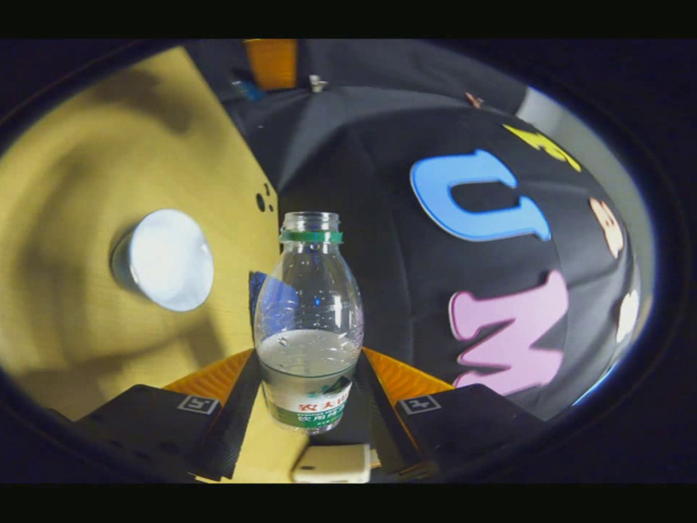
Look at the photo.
distance camera to the pale block at pixel (330, 463)	32.9 centimetres.
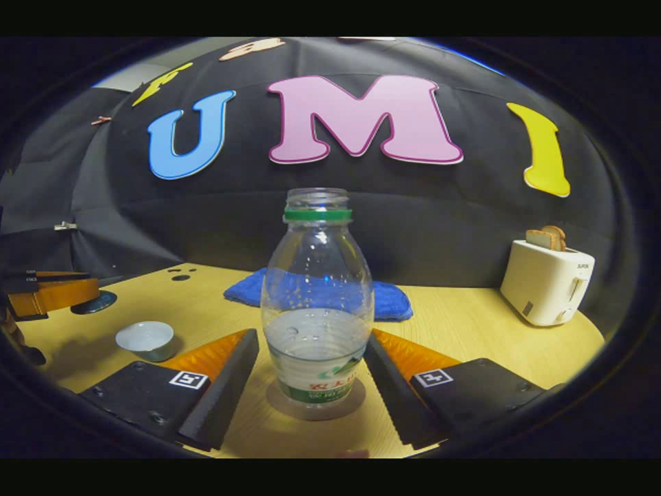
distance camera to pixel (416, 203)	50.9 centimetres.
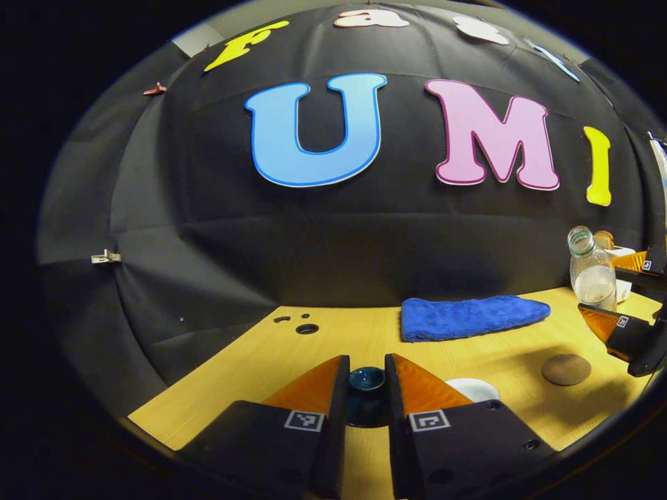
distance camera to the wooden table at pixel (333, 344)	40.7 centimetres.
